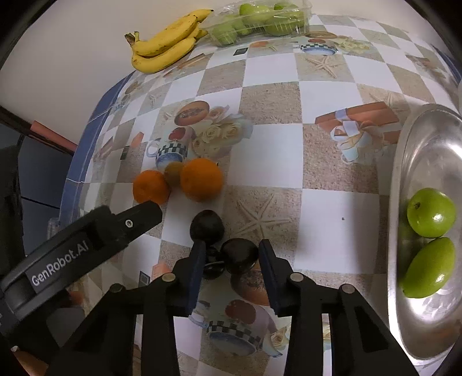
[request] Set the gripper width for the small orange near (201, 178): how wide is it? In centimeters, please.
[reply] 3.5
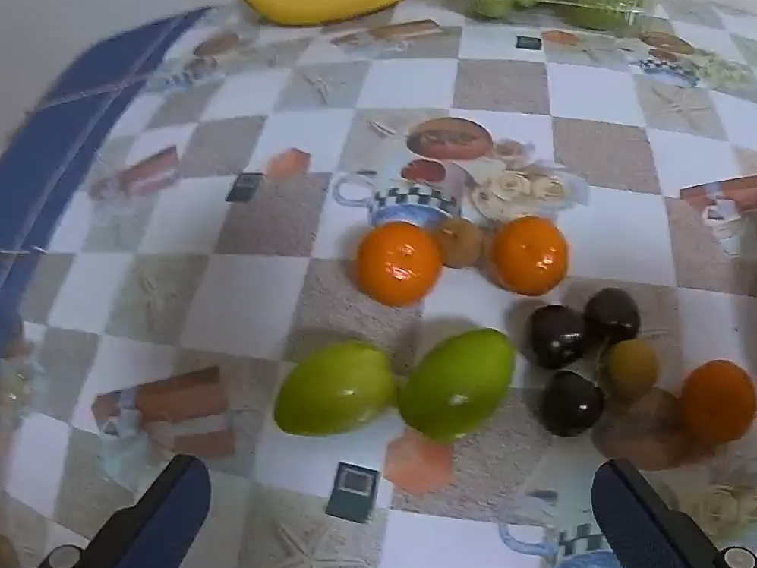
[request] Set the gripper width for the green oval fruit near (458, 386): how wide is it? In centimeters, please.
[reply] 3.4
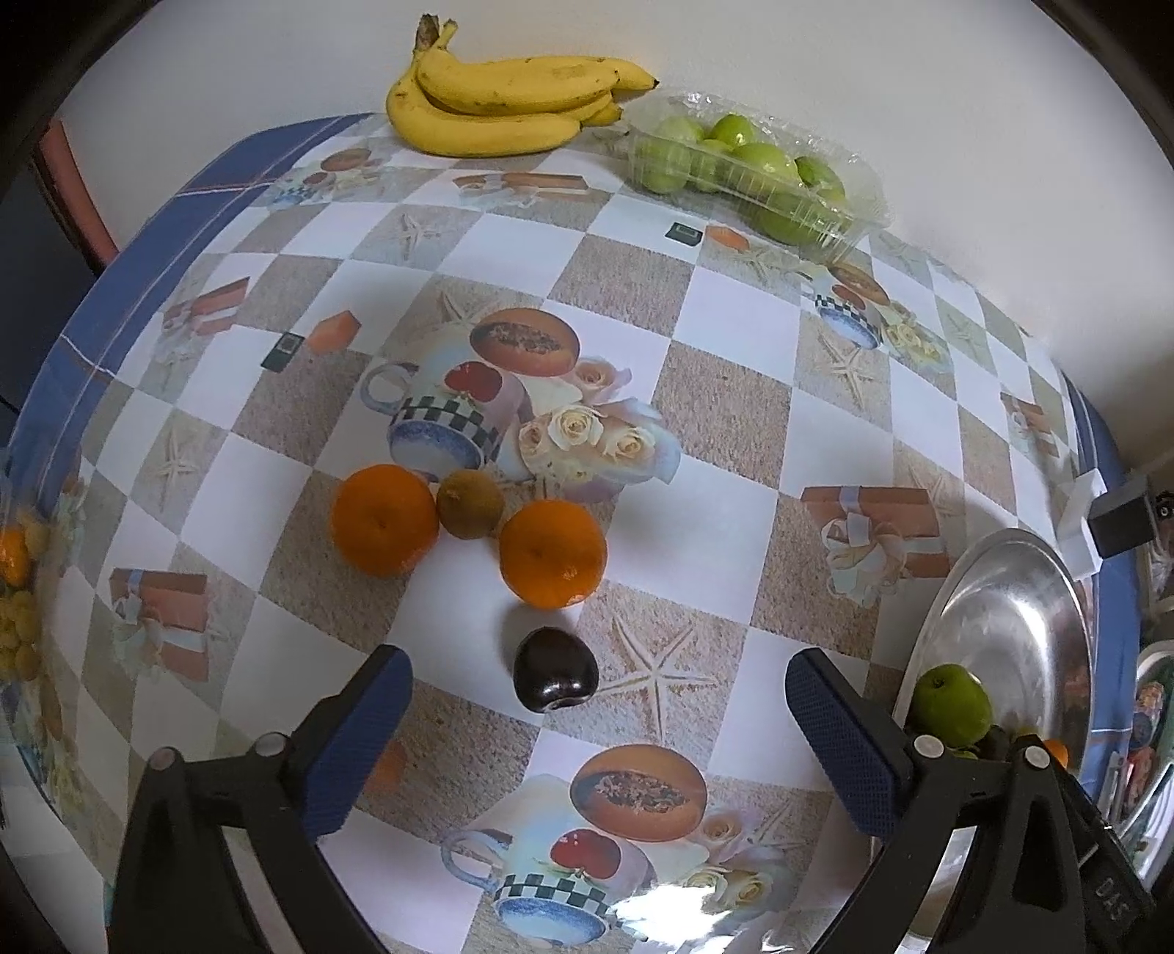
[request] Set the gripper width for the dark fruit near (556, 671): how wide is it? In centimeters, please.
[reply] 2.7
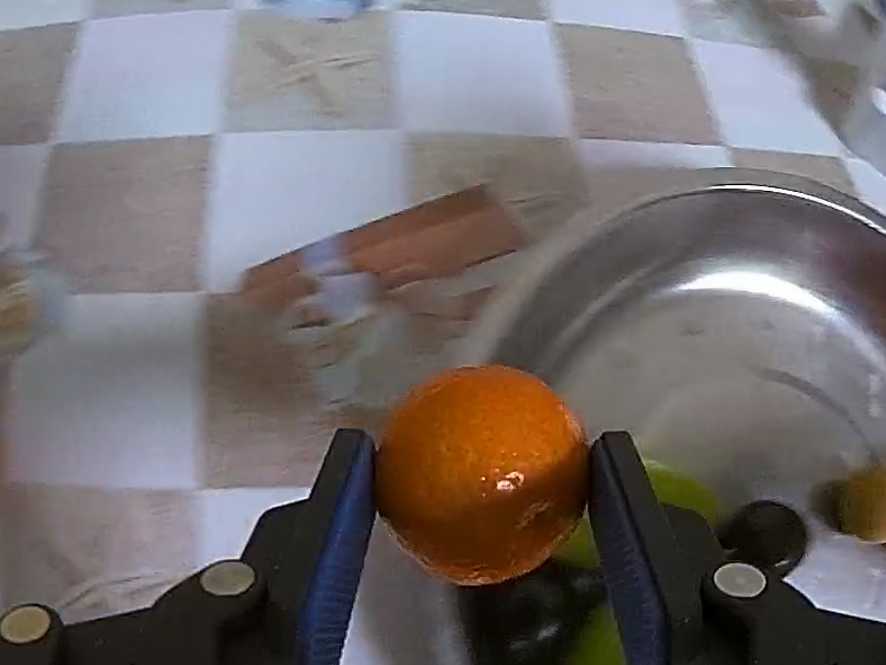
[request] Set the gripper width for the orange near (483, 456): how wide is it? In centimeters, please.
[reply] 3.6
